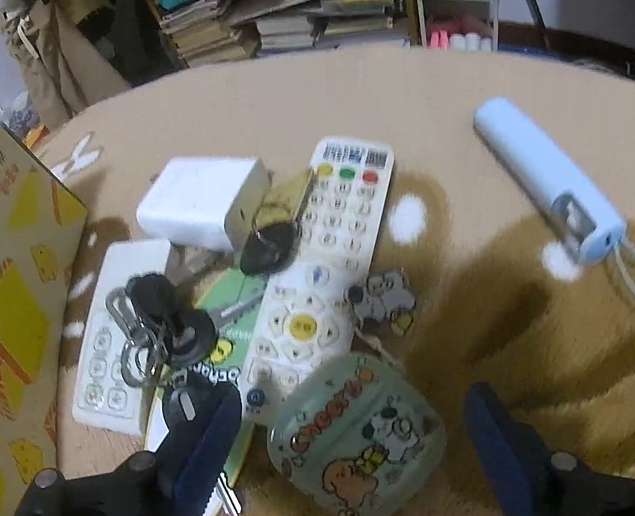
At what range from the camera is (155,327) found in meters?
0.160

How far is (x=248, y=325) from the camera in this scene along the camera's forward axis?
0.538 ft

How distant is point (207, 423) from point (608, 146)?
25.5cm

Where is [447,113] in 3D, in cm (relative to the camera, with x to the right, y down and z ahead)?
(8.0, -9.4, 20.9)

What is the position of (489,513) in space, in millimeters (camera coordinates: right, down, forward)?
(63, 96, 101)

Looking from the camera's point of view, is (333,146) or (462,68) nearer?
(333,146)

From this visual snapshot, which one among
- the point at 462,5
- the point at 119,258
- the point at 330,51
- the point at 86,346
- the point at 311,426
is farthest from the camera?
the point at 462,5

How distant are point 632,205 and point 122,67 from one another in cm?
126.4

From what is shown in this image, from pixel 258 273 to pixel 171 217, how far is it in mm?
63

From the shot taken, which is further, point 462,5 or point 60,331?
point 462,5

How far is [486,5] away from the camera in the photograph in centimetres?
80.0

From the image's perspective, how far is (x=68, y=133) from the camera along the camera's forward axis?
1.259 ft

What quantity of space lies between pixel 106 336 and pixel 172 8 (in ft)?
3.203

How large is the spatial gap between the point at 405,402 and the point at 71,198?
259mm

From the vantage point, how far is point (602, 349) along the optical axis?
0.377 feet

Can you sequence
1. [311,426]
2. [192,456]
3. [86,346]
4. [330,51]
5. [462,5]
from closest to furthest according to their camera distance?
1. [192,456]
2. [311,426]
3. [86,346]
4. [330,51]
5. [462,5]

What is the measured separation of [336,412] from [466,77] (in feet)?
0.791

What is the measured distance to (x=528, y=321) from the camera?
0.132 meters

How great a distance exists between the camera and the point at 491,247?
6.10 inches

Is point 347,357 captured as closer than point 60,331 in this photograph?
Yes

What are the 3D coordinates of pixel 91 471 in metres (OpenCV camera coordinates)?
(-0.131, 0.114, 0.149)

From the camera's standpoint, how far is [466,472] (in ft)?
0.368

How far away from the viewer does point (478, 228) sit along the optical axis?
162 mm
